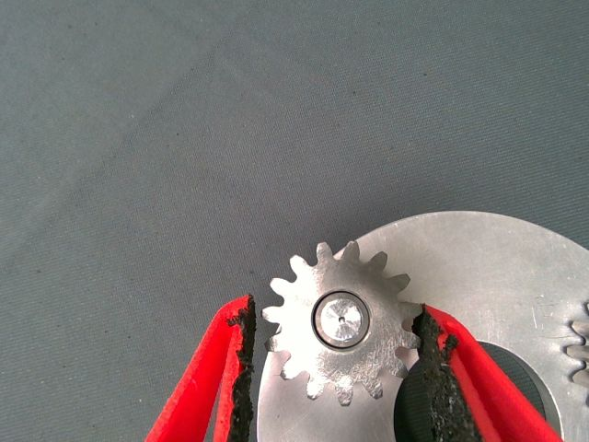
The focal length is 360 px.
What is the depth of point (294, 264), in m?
0.090
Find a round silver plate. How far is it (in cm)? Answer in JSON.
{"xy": [512, 278], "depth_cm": 11.1}
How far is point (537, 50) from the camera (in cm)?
13.8
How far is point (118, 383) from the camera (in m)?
0.122
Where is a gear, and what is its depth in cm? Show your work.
Position in the image: (342, 315)
Edges: (338, 259), (346, 404)
Size in pixels = sqrt((346 - 338)^2 + (404 - 259)^2) = 145 px
True size: about 3.4 cm
Distance from the camera = focal length * true size / size in pixels = 360 * 3.4 / 145 = 8.4 cm
